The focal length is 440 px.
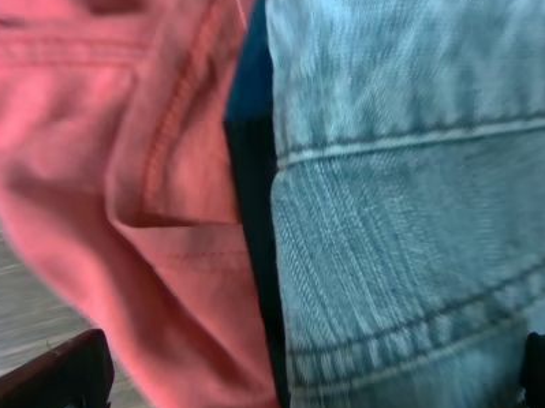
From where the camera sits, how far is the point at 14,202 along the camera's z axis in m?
0.13

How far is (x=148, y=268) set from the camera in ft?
0.44

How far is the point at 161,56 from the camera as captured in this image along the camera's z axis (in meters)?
0.13

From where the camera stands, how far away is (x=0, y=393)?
0.07 metres

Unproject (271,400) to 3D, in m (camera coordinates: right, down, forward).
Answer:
(0.000, 0.059, 0.136)

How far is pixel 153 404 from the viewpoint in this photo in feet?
0.45

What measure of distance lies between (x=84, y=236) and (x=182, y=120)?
0.140ft

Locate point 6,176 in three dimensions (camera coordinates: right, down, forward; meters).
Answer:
(-0.072, -0.008, 0.129)

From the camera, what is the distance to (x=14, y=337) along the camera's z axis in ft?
0.47

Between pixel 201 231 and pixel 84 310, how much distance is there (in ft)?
0.13

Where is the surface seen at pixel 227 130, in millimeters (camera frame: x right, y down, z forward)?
(-13, -21, 130)

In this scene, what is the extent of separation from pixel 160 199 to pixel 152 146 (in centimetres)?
1.6

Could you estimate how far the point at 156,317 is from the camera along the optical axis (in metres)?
0.13

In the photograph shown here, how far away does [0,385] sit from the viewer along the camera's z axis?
73mm

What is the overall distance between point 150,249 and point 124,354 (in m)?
0.03

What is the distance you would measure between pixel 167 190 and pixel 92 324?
5.0cm

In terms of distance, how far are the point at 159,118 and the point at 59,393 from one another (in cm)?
7.6

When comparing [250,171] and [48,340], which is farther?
[48,340]

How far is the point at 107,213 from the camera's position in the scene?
0.13 metres
